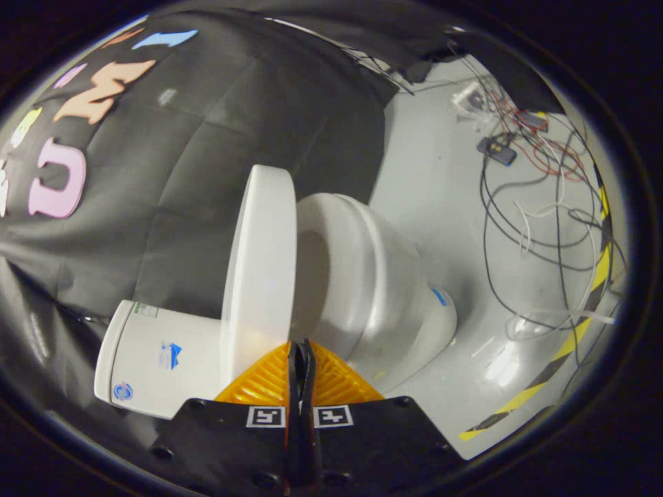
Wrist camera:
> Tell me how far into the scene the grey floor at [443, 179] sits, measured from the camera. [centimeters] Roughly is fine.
59 cm
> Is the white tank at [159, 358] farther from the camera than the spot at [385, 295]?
yes
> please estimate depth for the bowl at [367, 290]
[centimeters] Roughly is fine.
18 cm
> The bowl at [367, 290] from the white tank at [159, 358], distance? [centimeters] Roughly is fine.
44 cm
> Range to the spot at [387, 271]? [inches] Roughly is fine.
7 in
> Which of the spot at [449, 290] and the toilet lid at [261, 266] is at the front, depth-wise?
the toilet lid at [261, 266]
